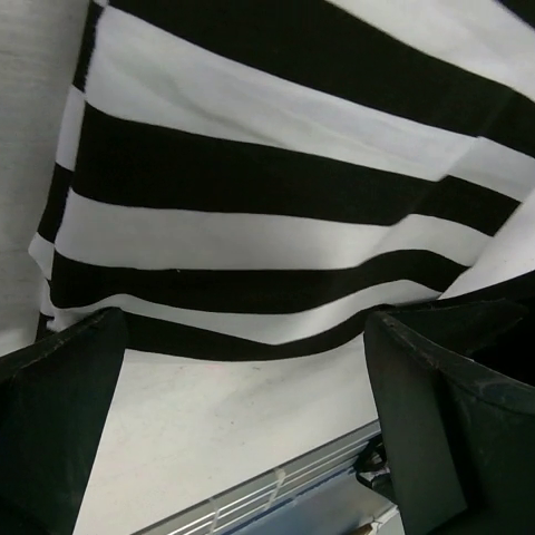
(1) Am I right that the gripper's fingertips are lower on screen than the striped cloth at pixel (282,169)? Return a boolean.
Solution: True
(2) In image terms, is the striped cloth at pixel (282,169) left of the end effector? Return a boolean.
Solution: False
